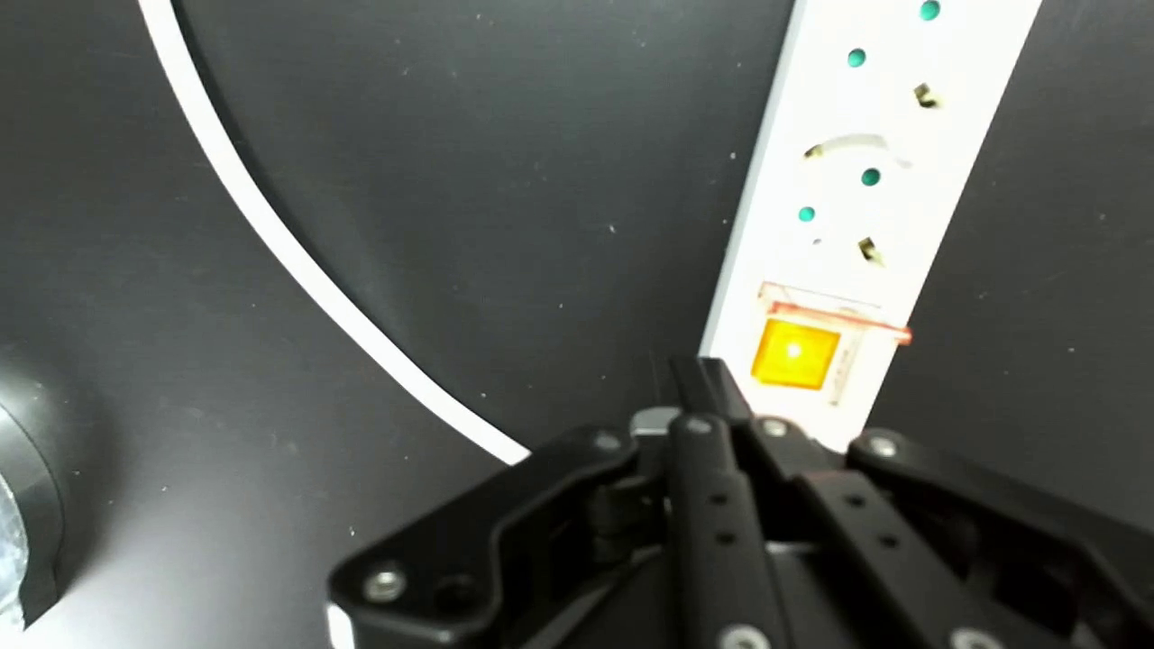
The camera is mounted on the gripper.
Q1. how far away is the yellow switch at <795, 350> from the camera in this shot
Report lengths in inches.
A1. 7.5 inches.

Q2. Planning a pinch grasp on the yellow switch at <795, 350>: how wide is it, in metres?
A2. 0.021 metres.

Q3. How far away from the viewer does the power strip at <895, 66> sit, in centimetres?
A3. 17.0 centimetres.

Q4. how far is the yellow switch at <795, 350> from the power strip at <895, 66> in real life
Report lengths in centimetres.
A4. 7.9 centimetres.

